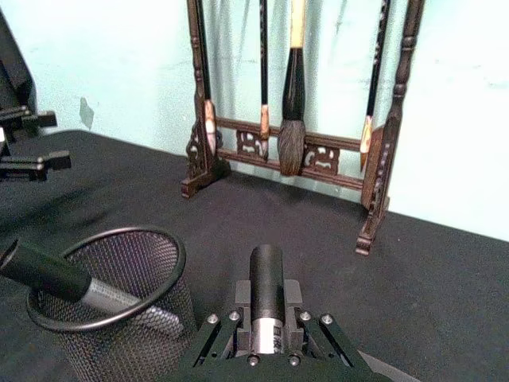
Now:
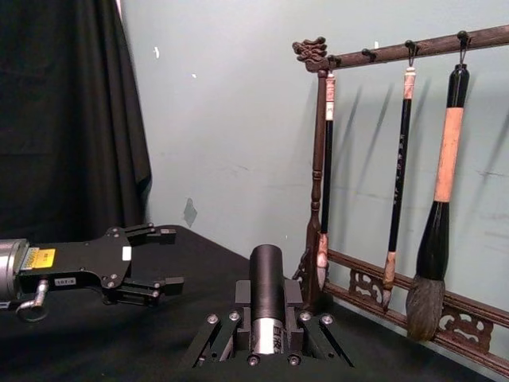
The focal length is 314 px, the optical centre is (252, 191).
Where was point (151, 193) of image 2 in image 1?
[38, 101]
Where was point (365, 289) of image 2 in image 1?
[249, 146]
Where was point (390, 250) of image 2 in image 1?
[262, 103]
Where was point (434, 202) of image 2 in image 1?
[291, 49]
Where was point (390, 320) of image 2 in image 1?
[270, 167]
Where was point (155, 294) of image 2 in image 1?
[39, 167]
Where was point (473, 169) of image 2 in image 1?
[328, 21]
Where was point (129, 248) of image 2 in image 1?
[1, 130]
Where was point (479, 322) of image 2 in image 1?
[331, 151]
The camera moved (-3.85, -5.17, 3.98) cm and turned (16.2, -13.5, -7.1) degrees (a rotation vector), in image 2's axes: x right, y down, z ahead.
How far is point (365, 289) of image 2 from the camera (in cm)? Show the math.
Match in image 1: (249, 146)
Lens distortion: small
Without the rotation = (249, 146) rotated by (-16.2, 13.5, 7.1) degrees = (325, 240)
Disparity in y = 240 - 289 = -49 px
Pixels from centre = 240 - 191 = 49 px
Depth = (focal length × move down - pixels from centre × move ahead) / disparity = (314 × (-5.17) - 49 × 3.98) / (-49) = (-1623.38 - 195.02) / (-49) = -1818.4 / (-49) = 37.1 cm
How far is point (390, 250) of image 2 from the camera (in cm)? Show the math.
Match in image 1: (262, 103)
Lens distortion: small
Without the rotation = (262, 103) rotated by (-16.2, 13.5, 7.1) degrees = (342, 199)
Disparity in y = 199 - 250 = -51 px
Pixels from centre = 199 - 191 = 8 px
Depth = (focal length × move down - pixels from centre × move ahead) / disparity = (314 × (-5.17) - 8 × 3.98) / (-51) = (-1623.38 - 31.84) / (-51) = -1655.22 / (-51) = 32.5 cm
